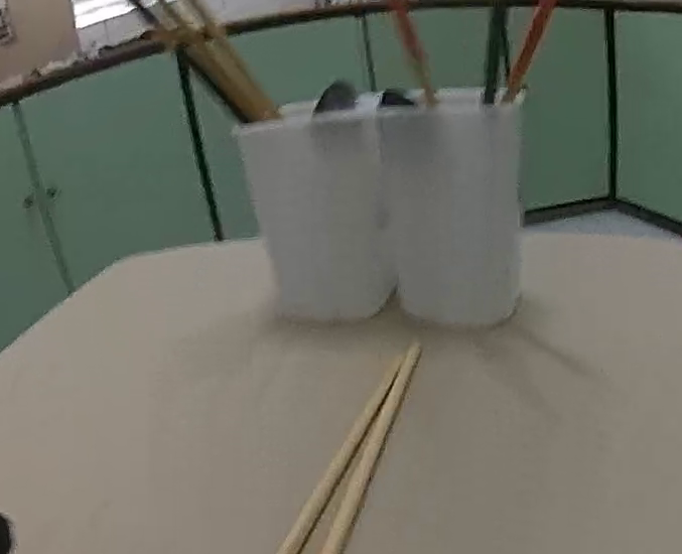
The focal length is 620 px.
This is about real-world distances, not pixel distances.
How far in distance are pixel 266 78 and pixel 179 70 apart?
227mm

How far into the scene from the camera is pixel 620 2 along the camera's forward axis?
1.797 metres

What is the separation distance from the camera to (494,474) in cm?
22.0

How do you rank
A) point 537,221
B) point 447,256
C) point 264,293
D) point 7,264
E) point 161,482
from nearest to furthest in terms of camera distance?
point 161,482 < point 447,256 < point 264,293 < point 7,264 < point 537,221

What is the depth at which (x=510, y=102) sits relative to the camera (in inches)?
11.38

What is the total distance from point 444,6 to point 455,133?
1.601 meters

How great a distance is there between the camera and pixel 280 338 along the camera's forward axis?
1.178ft

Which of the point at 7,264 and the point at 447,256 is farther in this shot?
the point at 7,264

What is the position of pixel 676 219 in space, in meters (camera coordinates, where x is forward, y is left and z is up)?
(1.834, -1.081, 0.250)

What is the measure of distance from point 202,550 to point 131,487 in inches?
2.38

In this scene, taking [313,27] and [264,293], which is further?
[313,27]

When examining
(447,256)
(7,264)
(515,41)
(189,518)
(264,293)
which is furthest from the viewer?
(515,41)

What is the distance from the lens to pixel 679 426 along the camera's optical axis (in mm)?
227

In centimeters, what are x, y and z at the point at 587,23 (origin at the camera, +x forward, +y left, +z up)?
(186.2, -77.9, 90.8)

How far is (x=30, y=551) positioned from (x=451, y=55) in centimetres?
176.4

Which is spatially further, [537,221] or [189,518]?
[537,221]

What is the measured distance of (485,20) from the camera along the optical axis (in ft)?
5.733

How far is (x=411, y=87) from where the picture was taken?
172.4 centimetres

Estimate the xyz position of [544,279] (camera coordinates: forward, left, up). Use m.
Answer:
(0.381, -0.128, 0.002)

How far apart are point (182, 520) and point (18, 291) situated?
5.117 ft

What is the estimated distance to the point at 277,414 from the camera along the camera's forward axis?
284 mm

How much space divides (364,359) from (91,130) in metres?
1.426

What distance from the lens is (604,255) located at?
16.13 inches
